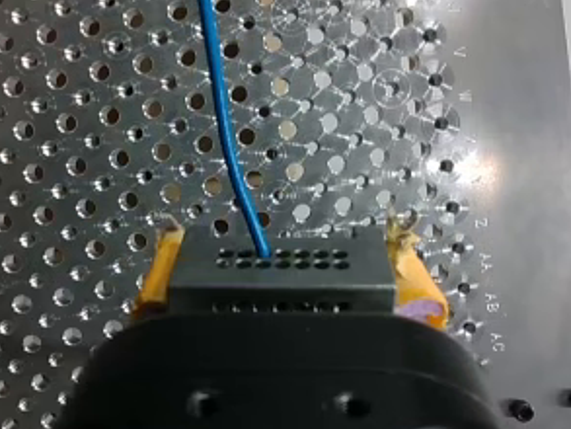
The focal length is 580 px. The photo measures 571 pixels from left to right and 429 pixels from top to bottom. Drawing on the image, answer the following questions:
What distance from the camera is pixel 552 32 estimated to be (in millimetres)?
271

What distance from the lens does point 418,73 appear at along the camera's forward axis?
27.2 centimetres

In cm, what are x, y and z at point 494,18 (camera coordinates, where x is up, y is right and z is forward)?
(9.0, 9.6, 27.0)

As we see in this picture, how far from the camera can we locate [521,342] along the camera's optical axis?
11.39 inches

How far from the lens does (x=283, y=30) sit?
26.8cm

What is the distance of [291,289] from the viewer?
105mm

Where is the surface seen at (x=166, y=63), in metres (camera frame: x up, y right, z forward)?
(0.069, -0.055, 0.268)

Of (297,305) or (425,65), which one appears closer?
(297,305)

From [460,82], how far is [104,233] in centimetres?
18.2

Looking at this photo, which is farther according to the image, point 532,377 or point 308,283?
point 532,377

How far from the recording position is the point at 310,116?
10.75 inches

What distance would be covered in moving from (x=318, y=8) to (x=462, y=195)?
0.110 m

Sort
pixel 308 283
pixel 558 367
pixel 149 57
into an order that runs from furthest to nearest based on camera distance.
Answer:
1. pixel 558 367
2. pixel 149 57
3. pixel 308 283

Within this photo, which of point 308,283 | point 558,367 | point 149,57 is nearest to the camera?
point 308,283

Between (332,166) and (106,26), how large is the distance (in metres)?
0.121

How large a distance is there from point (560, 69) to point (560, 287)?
0.104 metres

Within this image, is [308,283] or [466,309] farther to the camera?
[466,309]

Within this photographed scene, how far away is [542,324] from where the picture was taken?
11.35 inches

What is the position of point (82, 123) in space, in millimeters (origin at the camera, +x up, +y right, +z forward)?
(42, -94, 271)

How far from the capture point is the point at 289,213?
27.9 cm

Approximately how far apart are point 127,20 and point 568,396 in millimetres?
280

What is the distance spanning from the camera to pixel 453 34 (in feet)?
0.887

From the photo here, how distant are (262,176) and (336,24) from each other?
0.254ft
